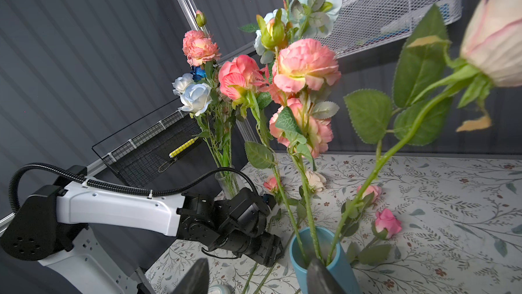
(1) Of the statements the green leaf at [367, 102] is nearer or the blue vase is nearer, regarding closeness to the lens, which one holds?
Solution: the green leaf is nearer
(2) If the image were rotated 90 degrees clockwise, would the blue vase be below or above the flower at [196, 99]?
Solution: below
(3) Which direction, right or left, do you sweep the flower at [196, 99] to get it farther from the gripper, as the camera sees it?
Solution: left
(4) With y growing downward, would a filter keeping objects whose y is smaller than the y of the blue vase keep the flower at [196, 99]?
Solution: yes
